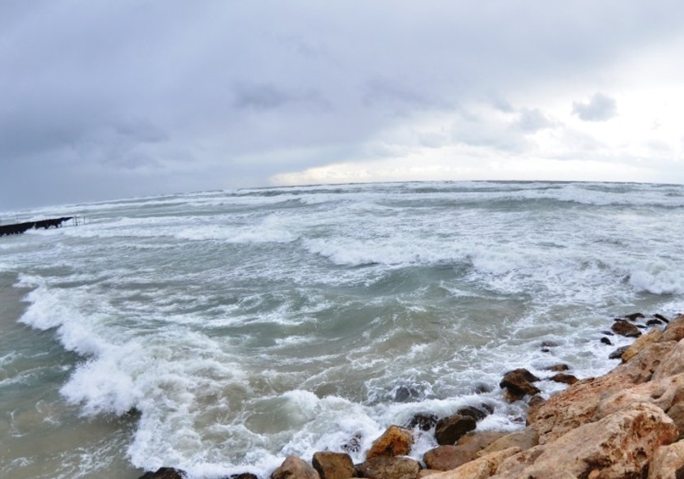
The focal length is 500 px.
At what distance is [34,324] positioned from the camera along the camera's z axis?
12.7 meters

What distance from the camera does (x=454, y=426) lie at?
732 centimetres

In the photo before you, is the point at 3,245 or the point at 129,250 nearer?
the point at 129,250

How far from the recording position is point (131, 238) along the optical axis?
29794 millimetres

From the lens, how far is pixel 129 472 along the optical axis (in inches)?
262

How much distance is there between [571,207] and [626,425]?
1376 inches

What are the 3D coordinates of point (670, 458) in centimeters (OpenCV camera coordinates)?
(229, 153, 367)

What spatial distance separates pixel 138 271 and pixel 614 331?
52.6 feet

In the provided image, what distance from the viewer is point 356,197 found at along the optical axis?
55174mm

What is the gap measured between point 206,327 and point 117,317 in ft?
9.21

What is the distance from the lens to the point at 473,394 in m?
8.44

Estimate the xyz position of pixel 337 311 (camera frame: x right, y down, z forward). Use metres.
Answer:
(-0.13, 1.85, 12.76)

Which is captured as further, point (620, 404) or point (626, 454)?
point (620, 404)

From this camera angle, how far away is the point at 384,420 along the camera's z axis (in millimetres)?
7631

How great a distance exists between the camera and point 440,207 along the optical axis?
38288mm

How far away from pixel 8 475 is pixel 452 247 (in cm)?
1670

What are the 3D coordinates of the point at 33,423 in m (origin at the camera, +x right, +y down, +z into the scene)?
(-5.06, 3.02, 7.80)

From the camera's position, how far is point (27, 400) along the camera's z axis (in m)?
8.54

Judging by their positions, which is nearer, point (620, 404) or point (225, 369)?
point (620, 404)

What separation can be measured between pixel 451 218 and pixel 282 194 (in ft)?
148

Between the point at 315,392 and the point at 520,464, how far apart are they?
14.5ft

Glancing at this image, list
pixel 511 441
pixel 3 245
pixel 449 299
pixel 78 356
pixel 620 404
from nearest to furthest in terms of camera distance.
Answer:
pixel 620 404 → pixel 511 441 → pixel 78 356 → pixel 449 299 → pixel 3 245

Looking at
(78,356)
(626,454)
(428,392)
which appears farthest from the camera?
(78,356)
